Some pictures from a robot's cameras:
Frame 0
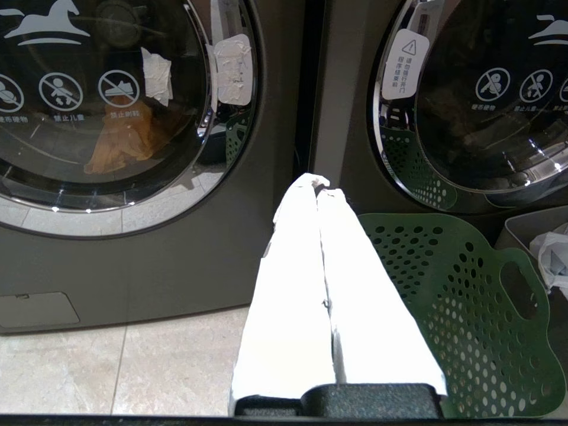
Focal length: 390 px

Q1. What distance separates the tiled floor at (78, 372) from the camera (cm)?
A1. 79.8 centimetres

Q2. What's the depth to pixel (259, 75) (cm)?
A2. 57.0 centimetres

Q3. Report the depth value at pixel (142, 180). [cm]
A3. 65.0 centimetres

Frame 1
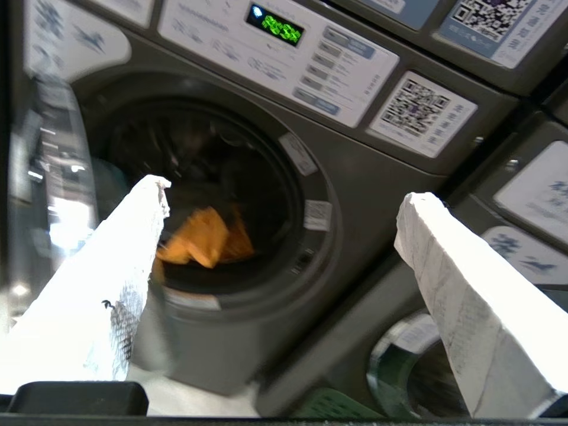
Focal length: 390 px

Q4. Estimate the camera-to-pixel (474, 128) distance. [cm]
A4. 49.9 centimetres

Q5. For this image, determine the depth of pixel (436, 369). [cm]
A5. 80.9 centimetres

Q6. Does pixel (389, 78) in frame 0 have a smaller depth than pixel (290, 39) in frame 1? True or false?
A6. false

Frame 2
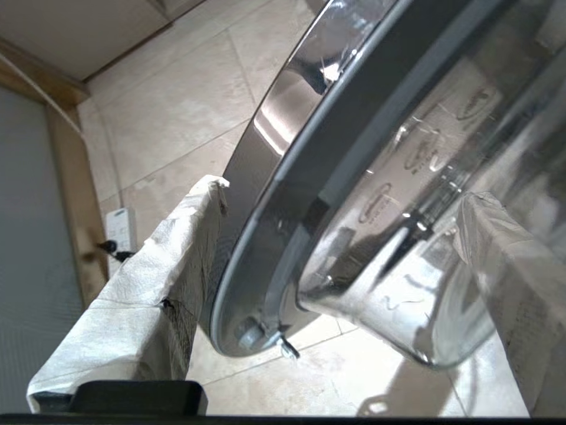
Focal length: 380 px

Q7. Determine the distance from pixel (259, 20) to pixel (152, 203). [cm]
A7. 68.1 centimetres

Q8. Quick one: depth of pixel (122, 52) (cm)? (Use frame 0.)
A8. 50.6 centimetres

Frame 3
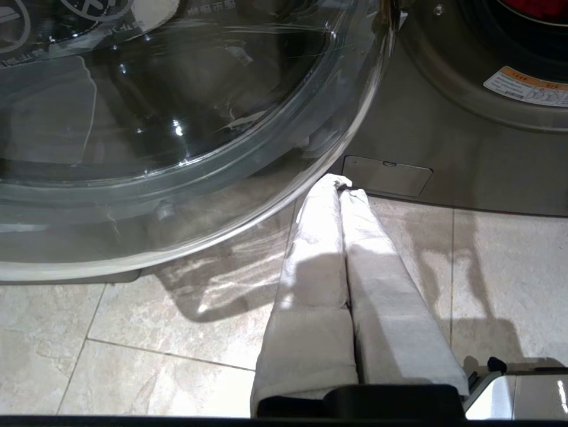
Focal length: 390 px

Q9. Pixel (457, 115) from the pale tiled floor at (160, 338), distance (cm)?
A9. 64.9 centimetres

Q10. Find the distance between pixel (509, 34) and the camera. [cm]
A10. 46.9 centimetres

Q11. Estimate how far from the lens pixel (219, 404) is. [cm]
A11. 69.1 centimetres

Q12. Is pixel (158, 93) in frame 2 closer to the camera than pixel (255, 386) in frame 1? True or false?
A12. false

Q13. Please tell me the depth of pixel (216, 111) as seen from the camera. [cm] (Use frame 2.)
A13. 125.3 centimetres

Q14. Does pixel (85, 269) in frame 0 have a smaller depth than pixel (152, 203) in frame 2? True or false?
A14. true

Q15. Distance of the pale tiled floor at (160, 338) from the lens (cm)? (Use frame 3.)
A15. 74.5 centimetres

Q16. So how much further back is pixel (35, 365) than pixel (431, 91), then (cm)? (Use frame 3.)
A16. 21.4 centimetres

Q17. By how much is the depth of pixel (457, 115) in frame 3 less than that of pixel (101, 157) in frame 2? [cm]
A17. 92.9 centimetres

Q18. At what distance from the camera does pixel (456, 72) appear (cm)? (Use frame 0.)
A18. 58.6 centimetres

